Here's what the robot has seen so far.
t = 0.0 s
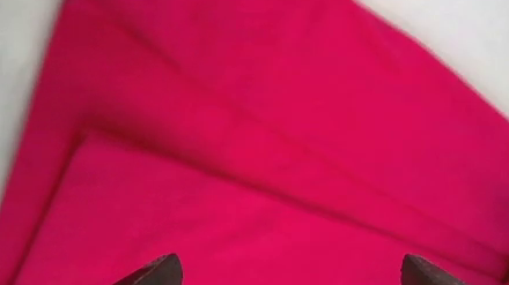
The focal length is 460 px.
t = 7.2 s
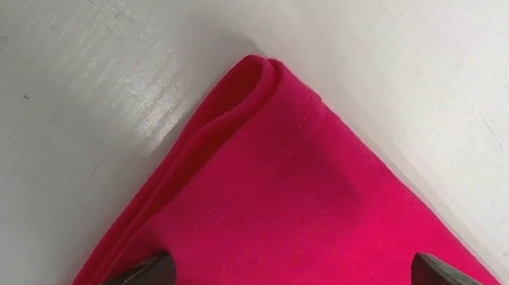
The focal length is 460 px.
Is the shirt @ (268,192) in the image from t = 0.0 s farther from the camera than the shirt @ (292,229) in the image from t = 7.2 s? yes
